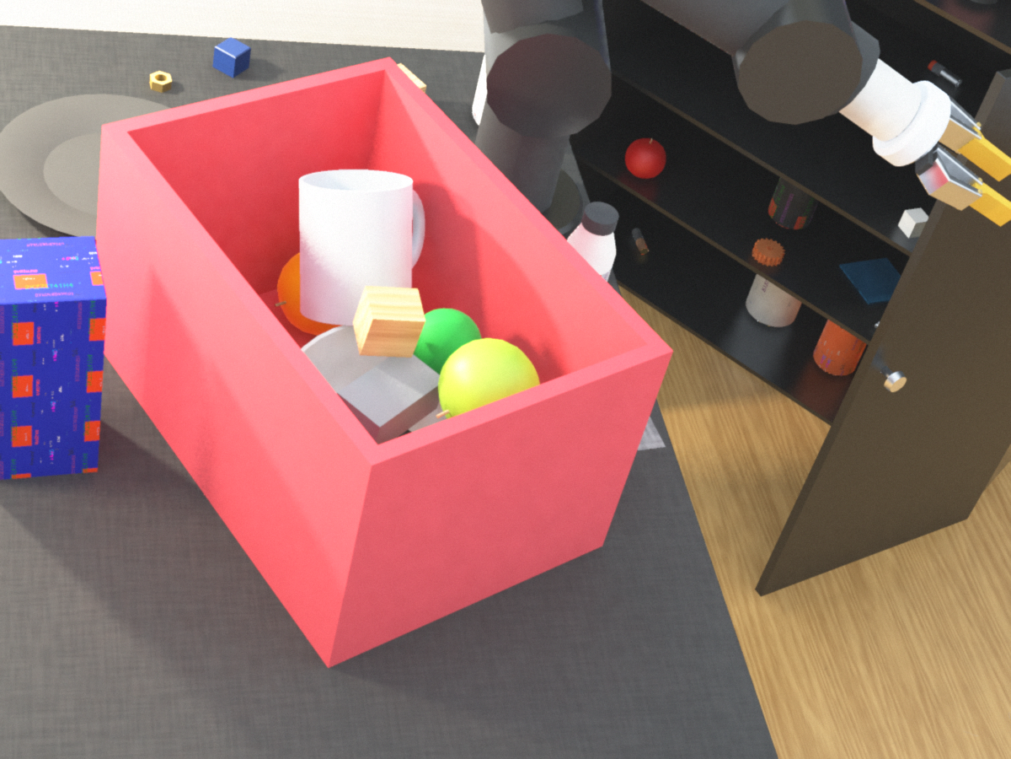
Measured point to point, the nut located at (160, 82) and the block located at (393, 396) are 0.59 m apart.
Measured point to point, the mug located at (355, 239) and the spot at (575, 22) are 0.30 m apart.
Measured point to point, the spot at (634, 433) and the spot at (680, 250) are 1.61 m apart.
Measured point to point, the spot at (623, 300) and the spot at (697, 159) are 1.54 m apart.
